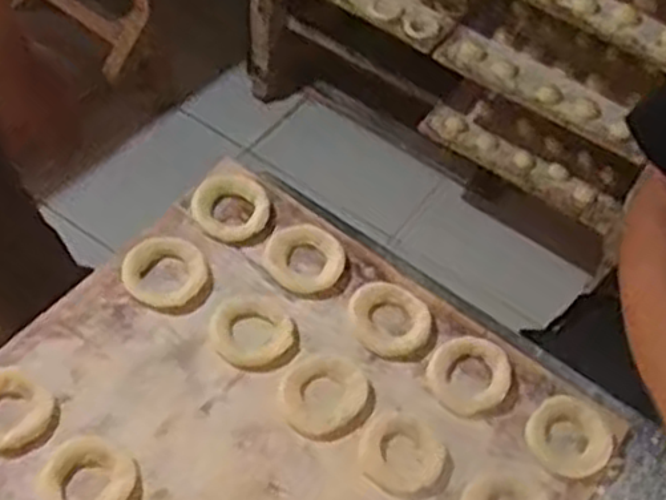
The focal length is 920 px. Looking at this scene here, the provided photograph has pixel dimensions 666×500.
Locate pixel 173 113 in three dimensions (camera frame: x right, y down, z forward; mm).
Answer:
(-374, -320, 2166)

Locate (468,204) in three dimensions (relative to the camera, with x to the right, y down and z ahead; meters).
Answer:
(0.314, -0.106, 2.129)

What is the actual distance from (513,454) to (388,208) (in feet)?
4.753

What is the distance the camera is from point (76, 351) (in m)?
0.734

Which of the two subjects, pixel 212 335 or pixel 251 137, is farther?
pixel 251 137

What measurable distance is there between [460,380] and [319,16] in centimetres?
138.8

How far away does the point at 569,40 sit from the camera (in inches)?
68.19

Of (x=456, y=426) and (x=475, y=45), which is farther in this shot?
(x=475, y=45)

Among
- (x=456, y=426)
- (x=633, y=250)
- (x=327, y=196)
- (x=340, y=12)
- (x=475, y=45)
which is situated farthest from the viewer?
(x=327, y=196)

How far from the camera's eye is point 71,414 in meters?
0.698

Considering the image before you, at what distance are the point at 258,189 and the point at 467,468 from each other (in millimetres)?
309

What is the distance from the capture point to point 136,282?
0.773 m

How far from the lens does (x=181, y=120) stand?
2167 millimetres

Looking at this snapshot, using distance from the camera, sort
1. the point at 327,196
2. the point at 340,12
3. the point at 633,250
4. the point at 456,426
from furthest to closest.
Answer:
the point at 327,196 > the point at 340,12 > the point at 456,426 > the point at 633,250

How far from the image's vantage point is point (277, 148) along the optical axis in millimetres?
2161

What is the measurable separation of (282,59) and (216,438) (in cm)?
149.7

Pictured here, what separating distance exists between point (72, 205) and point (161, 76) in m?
0.378

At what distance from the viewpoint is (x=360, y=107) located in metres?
2.096

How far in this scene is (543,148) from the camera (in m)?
1.825

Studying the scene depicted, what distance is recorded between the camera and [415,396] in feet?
2.398

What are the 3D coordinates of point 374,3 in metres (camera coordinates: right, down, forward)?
(0.083, -0.497, 1.856)

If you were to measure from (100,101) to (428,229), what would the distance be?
808mm

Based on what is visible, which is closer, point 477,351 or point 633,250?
point 633,250
